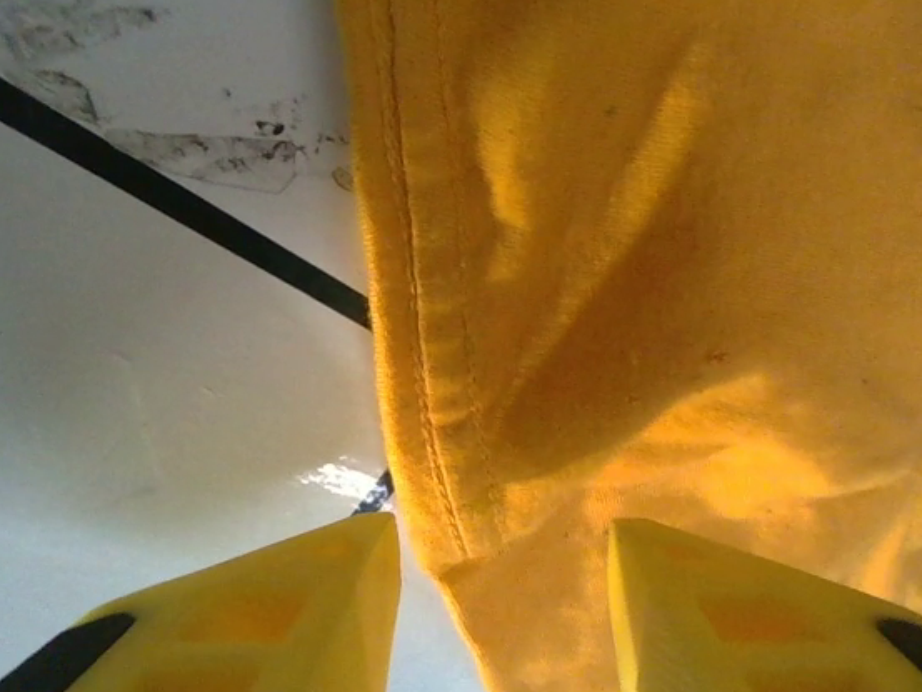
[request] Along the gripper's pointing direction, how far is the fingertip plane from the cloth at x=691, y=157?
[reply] Around 29 millimetres forward.
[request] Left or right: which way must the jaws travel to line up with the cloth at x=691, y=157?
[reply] Should be right.
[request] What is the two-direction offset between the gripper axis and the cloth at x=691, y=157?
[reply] It's 28 millimetres right and 49 millimetres up in the gripper's frame.
